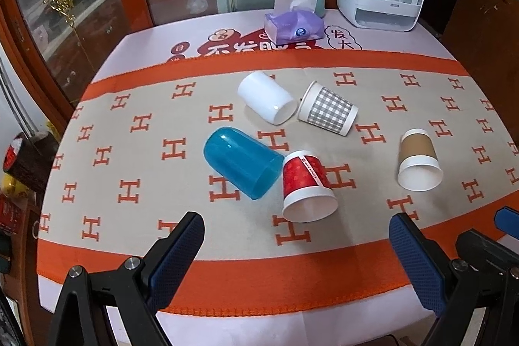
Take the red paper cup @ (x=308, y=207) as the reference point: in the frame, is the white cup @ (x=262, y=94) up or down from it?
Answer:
up
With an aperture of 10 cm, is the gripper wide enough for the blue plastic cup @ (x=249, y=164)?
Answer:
Yes.
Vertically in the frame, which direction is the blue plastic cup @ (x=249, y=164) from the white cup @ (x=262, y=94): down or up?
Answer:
down
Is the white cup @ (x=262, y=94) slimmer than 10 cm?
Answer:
Yes.
